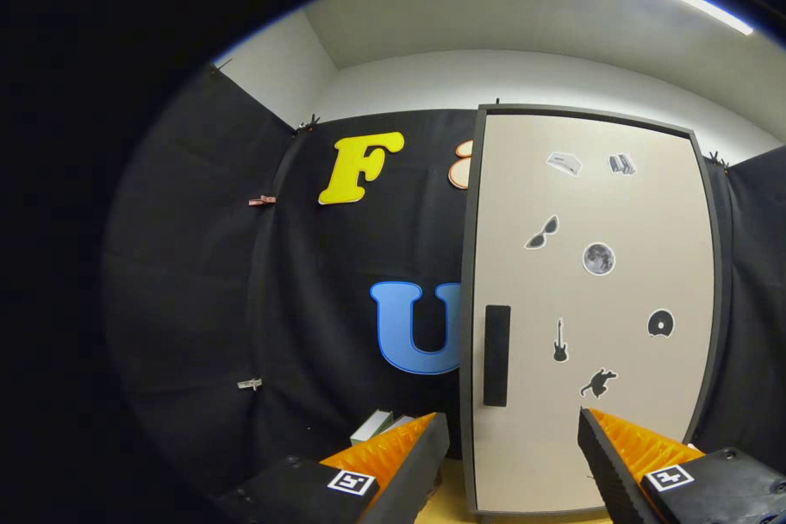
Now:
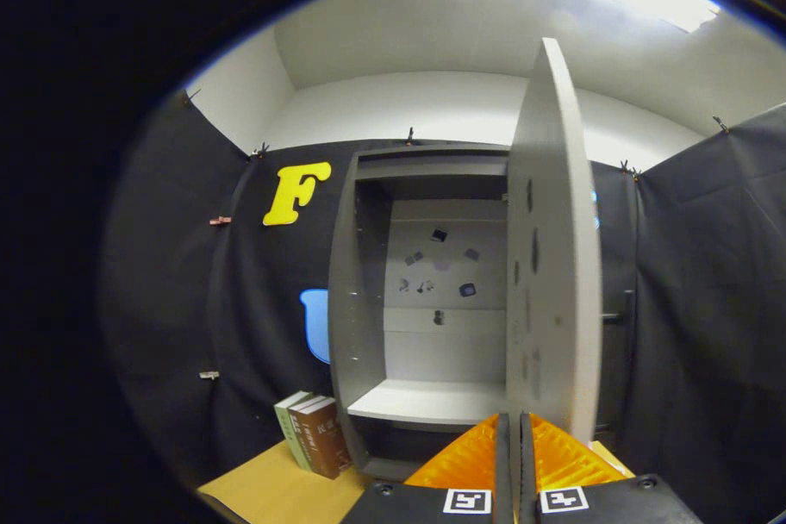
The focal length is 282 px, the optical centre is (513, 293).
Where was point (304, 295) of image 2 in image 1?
[376, 288]
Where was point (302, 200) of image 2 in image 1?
[370, 174]
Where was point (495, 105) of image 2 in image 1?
[573, 86]
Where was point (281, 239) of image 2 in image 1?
[342, 221]
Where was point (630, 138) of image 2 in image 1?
[705, 129]
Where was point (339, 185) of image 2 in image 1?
[414, 160]
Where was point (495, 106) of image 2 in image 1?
[572, 87]
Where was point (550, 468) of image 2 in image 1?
on the gripper
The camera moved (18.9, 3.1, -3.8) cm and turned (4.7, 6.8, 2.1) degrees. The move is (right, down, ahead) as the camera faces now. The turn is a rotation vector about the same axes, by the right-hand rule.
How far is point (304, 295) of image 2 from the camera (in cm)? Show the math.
In image 1: (376, 288)
Lens distortion: too large to triangulate
Depth by eye ~ 72.1 cm
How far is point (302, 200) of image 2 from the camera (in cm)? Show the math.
In image 1: (370, 174)
Lens distortion: too large to triangulate
Depth by eye ~ 72.2 cm
